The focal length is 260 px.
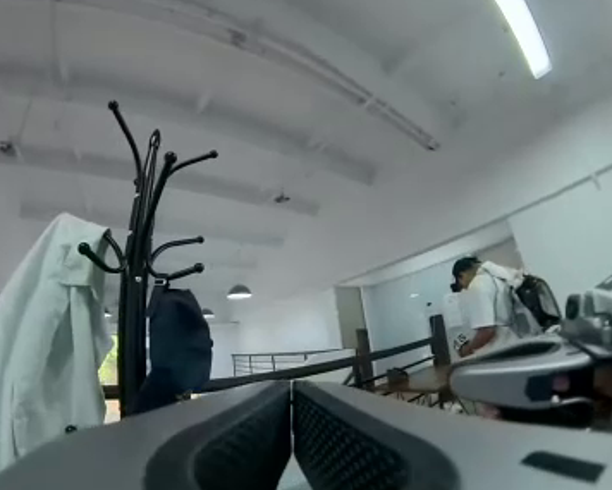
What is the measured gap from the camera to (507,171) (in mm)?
2638

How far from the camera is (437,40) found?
2.025 m

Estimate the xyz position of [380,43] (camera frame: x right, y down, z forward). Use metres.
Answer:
(0.737, -1.907, 2.088)

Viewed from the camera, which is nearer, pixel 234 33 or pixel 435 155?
pixel 234 33

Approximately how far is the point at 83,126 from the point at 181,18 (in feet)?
6.346

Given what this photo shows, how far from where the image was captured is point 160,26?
1.535m

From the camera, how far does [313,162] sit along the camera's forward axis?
3573 mm

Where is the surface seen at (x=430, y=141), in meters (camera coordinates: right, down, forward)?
(1.709, -1.402, 3.268)

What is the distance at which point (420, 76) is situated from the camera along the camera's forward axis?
8.033 feet

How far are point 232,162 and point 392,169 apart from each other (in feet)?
8.210

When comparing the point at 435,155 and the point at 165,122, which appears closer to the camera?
the point at 165,122

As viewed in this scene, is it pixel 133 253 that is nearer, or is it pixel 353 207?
pixel 133 253

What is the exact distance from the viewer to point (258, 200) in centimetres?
418.2

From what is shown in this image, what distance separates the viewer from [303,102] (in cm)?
272.9

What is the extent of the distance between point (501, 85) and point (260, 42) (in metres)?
2.823

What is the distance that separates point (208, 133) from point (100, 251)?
2886mm

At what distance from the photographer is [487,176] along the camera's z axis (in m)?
2.847
